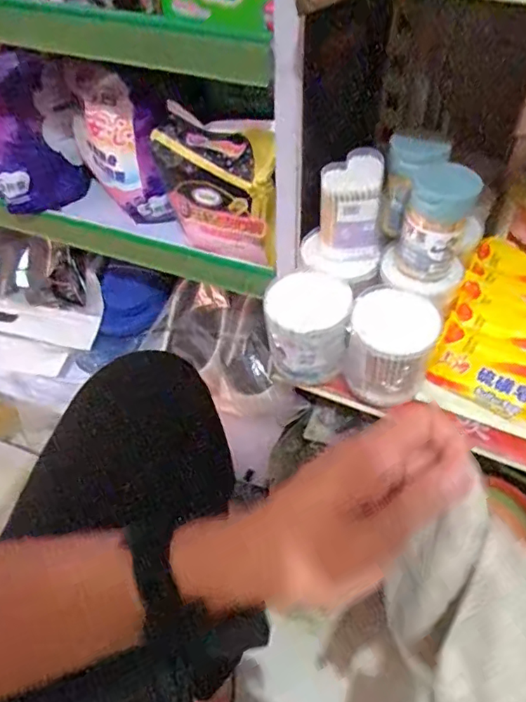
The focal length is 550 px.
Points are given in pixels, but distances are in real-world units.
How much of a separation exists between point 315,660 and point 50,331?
610 millimetres

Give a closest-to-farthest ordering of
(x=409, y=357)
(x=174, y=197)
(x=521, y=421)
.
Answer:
(x=409, y=357) < (x=521, y=421) < (x=174, y=197)

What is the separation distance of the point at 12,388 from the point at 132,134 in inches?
18.08

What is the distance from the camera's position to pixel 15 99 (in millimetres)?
593

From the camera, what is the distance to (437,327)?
0.426m

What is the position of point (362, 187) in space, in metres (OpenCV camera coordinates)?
(0.079, -0.130, 0.437)

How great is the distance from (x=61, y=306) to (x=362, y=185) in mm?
528

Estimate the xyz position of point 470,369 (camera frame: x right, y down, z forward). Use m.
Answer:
(0.178, 0.016, 0.470)

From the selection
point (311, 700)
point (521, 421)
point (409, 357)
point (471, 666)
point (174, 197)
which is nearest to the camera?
point (471, 666)

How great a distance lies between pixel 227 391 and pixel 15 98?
0.428m

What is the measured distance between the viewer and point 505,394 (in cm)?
46.2

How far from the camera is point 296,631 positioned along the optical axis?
0.796 m

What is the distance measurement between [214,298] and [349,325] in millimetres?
382

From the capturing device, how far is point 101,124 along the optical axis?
611 millimetres

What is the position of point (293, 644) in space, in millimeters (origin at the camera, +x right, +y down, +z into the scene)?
(44, 422, 790)

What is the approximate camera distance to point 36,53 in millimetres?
521

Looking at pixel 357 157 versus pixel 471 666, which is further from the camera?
pixel 357 157

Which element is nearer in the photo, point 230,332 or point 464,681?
point 464,681

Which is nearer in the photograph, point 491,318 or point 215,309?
point 491,318

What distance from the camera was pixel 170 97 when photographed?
54.0 centimetres

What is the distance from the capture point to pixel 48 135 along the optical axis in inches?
25.81

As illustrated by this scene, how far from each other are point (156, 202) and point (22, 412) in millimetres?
565

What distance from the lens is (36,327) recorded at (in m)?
0.812
